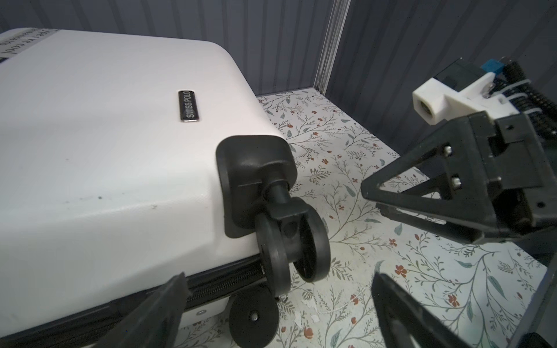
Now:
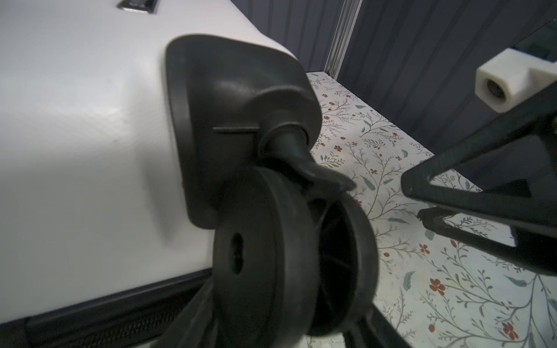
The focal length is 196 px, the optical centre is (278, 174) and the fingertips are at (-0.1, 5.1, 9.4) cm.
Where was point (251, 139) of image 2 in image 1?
[257, 187]
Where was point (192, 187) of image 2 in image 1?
[228, 217]
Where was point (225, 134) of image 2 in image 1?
[244, 186]
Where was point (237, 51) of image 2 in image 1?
[249, 142]
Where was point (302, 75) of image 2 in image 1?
[284, 149]
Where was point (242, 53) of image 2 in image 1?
[252, 143]
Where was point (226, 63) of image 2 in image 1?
[244, 151]
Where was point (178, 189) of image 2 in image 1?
[222, 219]
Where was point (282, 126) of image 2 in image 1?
[274, 182]
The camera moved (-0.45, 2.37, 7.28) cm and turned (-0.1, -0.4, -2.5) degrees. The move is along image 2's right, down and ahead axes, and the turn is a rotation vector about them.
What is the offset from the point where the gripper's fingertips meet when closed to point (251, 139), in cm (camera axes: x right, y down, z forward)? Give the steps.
Same point in image 1: (257, 187)
Lens distortion: small, but non-square pixels can throw off triangulation
Depth ≈ 8.9 cm
Right of the camera = (x - centre x) · depth / focal length = (251 - 278) · 8.9 / 196 = -1.2 cm
Down from the camera = (y - centre y) · depth / focal length = (139 - 174) · 8.9 / 196 = -1.6 cm
From the fingertips = (right, down, depth) - fingertips = (-1.2, -1.6, 8.9) - (-0.1, 5.1, 9.4) = (-1.1, -6.7, -0.5) cm
Is that point where the fingertips would close? no
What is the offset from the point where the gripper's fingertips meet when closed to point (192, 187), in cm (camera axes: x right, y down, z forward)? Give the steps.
Same point in image 1: (228, 217)
Lens distortion: small
With the camera's turn undone = (228, 217) rotated by (0.1, 0.4, 2.5) degrees = (228, 214)
Shift in x = 228 - 192 = 36 px
Pixels from centre = 228 - 278 = -50 px
Depth = (focal length · move right - pixels from centre · move ahead) / shift = (196 · (-0.45) - (-50) · 7.28) / 36 = (-88.2 - (-364)) / 36 = 275.8 / 36 = 7.7 cm
Right of the camera = (x - centre x) · depth / focal length = (192 - 278) · 7.7 / 196 = -3.4 cm
Down from the camera = (y - centre y) · depth / focal length = (187 - 174) · 7.7 / 196 = 0.5 cm
From the fingertips = (right, down, depth) - fingertips = (-3.4, 0.5, 7.7) - (-0.1, 5.1, 9.4) = (-3.3, -4.6, -1.7) cm
Is that point where the fingertips would close? no
